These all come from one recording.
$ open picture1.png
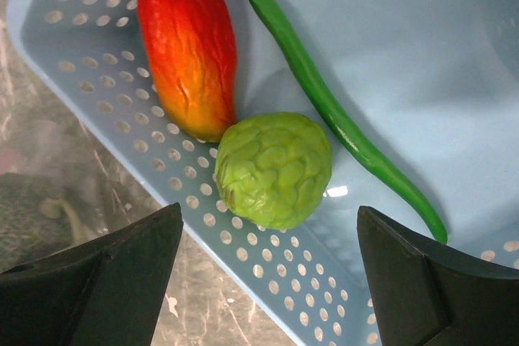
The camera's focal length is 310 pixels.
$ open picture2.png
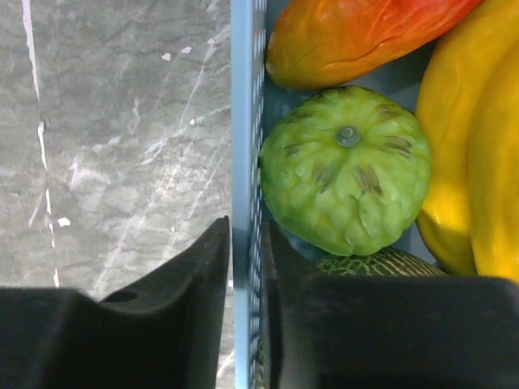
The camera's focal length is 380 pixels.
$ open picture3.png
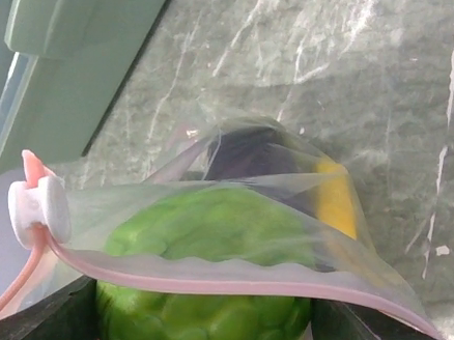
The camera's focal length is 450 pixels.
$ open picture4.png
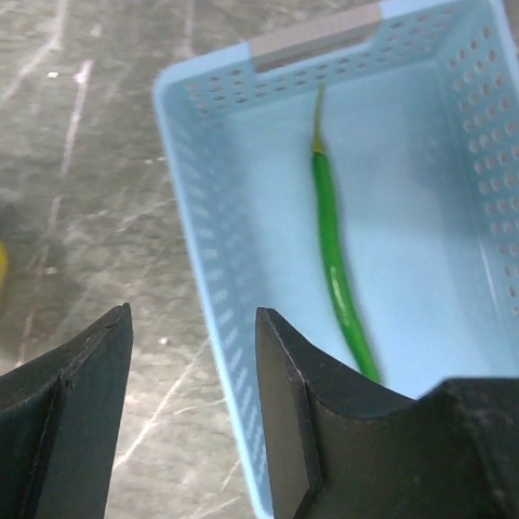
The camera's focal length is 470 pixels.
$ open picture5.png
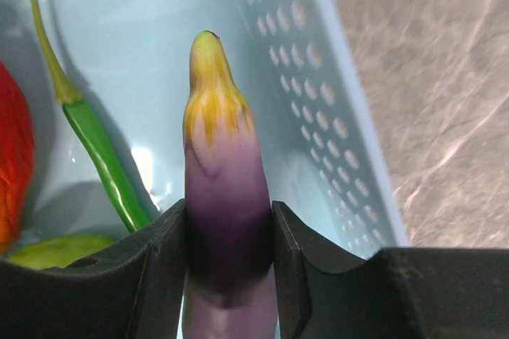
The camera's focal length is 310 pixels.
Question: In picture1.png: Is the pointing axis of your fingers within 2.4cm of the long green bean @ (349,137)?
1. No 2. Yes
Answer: 1

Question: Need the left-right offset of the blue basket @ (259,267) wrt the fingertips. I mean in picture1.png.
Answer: 0.9cm left.

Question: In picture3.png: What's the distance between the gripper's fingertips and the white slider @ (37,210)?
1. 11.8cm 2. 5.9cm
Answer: 2

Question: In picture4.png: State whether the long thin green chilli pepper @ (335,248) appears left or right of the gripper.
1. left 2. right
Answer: 2

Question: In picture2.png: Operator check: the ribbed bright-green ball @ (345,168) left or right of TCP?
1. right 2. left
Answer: 1

